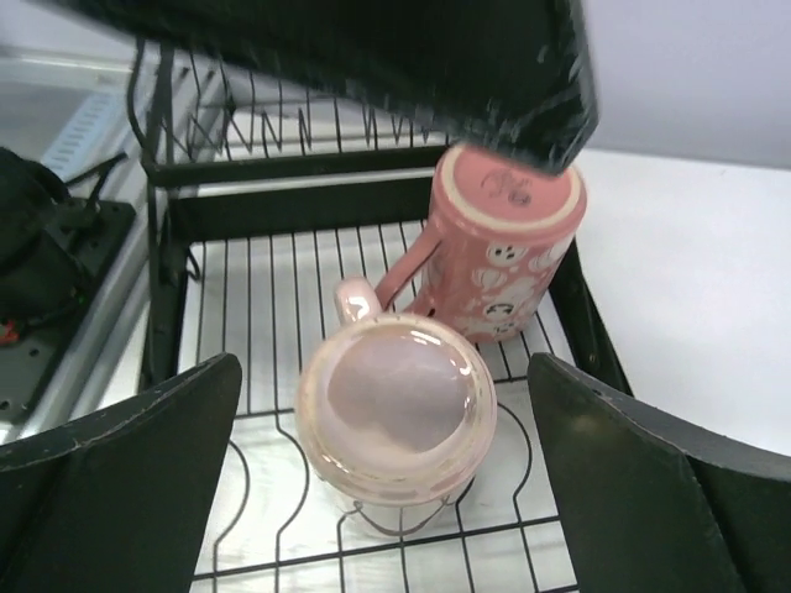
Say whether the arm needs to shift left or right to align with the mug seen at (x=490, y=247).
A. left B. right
B
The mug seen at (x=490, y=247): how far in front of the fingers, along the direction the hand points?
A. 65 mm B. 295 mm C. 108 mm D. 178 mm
C
